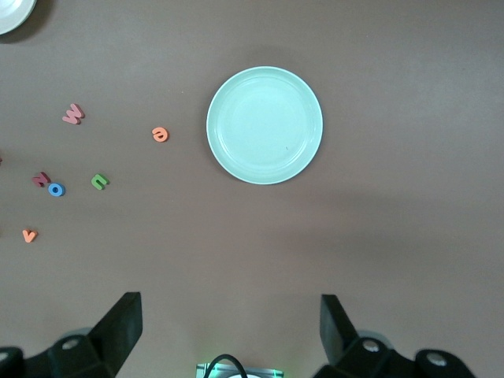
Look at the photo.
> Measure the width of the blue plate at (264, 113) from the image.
20 cm.
